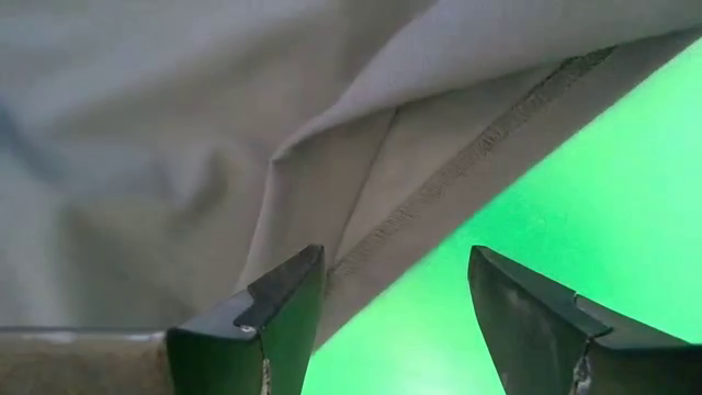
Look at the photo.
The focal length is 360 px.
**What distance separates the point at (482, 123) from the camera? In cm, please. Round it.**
12 centimeters

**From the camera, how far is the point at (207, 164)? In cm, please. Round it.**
13 centimeters

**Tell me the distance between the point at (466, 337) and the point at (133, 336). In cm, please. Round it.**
12 centimeters

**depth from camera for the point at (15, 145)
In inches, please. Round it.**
6 inches

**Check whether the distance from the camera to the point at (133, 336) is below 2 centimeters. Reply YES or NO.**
NO

